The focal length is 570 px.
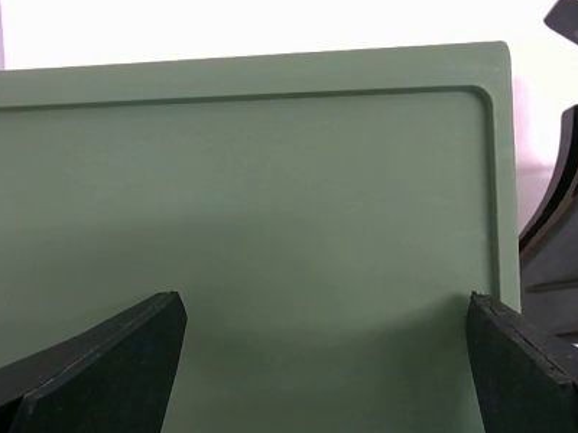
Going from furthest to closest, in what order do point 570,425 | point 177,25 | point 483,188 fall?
point 177,25
point 483,188
point 570,425

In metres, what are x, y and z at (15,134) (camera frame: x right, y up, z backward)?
(-0.076, 0.023, -0.166)

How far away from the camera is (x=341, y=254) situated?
15.0cm

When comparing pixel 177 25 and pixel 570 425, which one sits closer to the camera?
pixel 570 425

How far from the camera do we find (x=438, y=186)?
0.480 feet

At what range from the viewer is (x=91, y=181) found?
0.531 feet

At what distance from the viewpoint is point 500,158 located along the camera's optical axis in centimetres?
14.2

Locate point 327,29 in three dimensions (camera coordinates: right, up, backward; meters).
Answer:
(0.026, 0.123, -0.376)

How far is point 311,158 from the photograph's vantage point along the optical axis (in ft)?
0.500

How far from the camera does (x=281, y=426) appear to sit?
151 millimetres

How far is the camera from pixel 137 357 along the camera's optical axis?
0.402 ft

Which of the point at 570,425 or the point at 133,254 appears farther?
the point at 133,254

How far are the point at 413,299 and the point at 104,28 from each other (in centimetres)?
33.6

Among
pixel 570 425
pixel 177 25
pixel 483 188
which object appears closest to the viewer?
pixel 570 425

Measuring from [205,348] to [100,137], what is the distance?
65 millimetres

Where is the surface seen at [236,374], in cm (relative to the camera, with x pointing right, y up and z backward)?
(-1.4, -4.3, -15.4)

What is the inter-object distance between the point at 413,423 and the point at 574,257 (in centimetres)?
10.9

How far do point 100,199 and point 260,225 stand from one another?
0.149 feet

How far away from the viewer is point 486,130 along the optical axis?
0.144 m

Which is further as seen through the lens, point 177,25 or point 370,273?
point 177,25

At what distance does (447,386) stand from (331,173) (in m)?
0.064

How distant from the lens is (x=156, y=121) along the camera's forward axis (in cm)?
15.9

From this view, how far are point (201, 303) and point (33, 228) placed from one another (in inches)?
2.04
